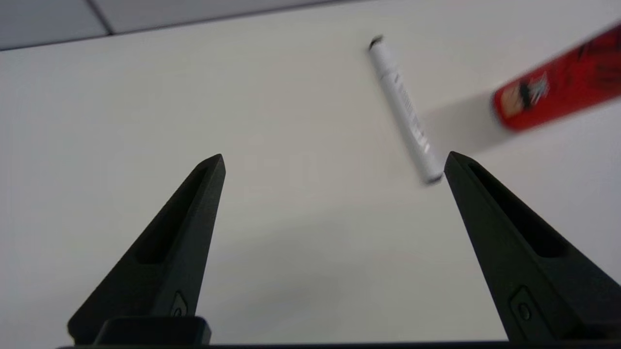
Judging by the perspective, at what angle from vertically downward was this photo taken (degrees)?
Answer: 16°
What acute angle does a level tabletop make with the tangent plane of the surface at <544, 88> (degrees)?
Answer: 86°
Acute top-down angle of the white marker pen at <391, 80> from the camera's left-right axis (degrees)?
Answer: 69°
